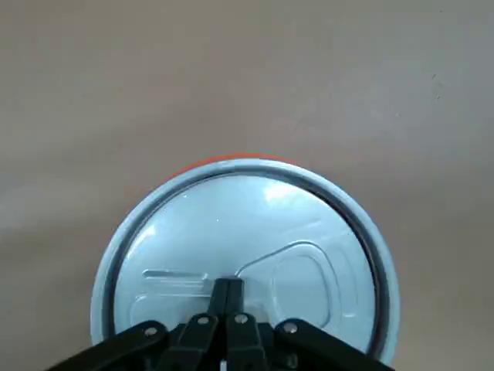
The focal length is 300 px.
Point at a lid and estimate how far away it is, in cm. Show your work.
Pixel: (258, 222)
Opposite edges: (109, 247), (368, 257)
Size in the image = √((368 − 109)² + (257 − 247)²) = 259 px
True size ≈ 14.0 cm
Depth = focal length × true size / size in the image = 300 × 14.0 / 259 = 16.2 cm
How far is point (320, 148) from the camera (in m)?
0.37
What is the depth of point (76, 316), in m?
0.35
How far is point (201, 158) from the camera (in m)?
0.36
